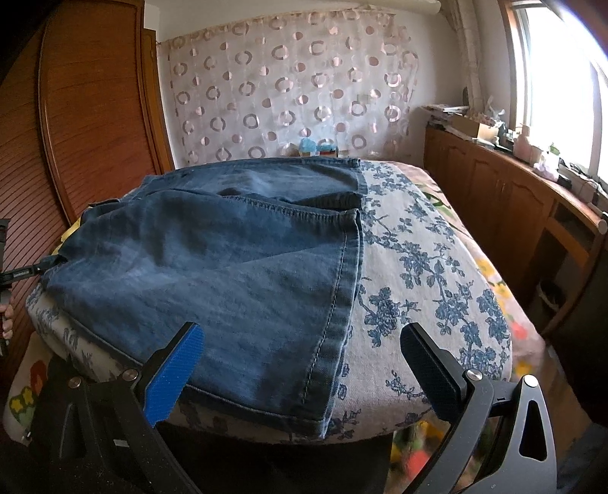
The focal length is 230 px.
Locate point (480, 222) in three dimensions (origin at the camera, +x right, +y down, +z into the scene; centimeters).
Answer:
(109.3, -23.2, 112.2)

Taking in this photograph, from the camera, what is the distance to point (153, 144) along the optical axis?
1.093m

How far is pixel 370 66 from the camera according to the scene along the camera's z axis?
1.384 m

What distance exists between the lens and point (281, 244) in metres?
0.237

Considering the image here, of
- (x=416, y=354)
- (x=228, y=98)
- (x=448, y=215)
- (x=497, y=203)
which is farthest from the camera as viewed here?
(x=228, y=98)

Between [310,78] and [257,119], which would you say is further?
[257,119]

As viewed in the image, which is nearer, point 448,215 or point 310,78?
point 448,215

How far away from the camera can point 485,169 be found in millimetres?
994

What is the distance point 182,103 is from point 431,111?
7.362 feet

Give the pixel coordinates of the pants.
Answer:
(235,266)

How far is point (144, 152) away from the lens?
1.031 m

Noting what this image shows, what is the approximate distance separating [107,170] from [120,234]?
966 millimetres

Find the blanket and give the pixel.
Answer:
(418,273)

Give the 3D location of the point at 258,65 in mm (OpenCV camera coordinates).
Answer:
(-359, -1625, 1462)

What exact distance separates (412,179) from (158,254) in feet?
3.891

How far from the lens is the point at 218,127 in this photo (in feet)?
5.954

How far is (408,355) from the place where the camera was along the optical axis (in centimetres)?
9.8

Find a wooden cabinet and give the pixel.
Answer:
[505, 198]

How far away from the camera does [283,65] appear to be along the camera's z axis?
146.5cm

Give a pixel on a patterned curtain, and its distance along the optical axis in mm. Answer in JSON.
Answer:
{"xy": [288, 98], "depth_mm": 1657}

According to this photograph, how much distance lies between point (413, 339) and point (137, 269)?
0.828 ft
